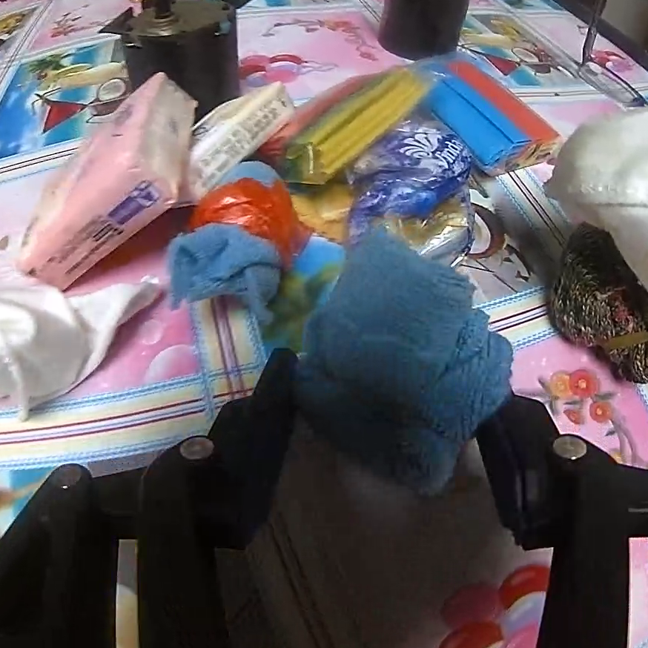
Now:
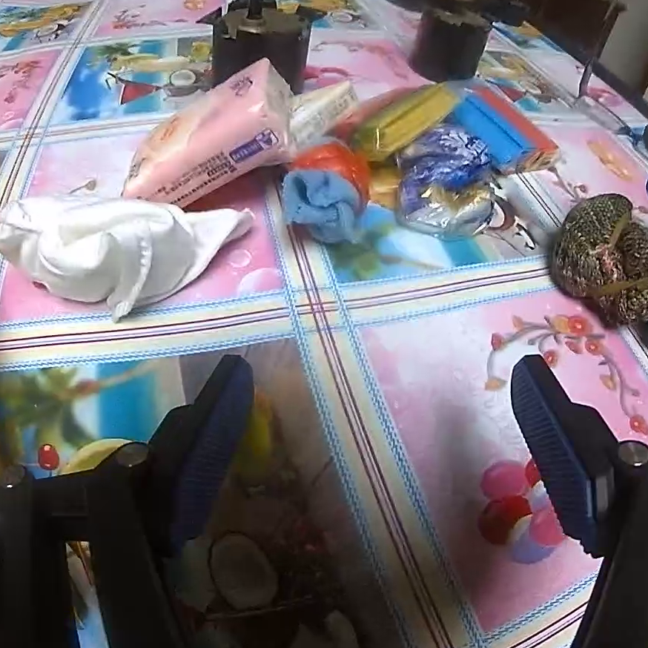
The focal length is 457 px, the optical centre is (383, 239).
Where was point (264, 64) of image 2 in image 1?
[154, 84]
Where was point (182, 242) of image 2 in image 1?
[63, 337]
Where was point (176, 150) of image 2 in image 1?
[57, 215]
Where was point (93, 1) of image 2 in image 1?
[38, 8]
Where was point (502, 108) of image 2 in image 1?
[488, 89]
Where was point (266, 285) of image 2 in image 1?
[179, 368]
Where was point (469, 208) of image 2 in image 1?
[438, 241]
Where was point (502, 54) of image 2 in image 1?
[492, 17]
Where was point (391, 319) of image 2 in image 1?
hidden
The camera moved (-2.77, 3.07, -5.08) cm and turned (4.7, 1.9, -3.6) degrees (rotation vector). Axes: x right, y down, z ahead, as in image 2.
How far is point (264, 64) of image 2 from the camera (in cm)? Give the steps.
Match in image 1: (154, 84)
Lens distortion: too large to triangulate
Depth by eye ≈ 19.0 cm
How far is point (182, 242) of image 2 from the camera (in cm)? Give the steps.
Match in image 1: (63, 337)
Lens distortion: too large to triangulate
Depth by eye ≈ 15.1 cm
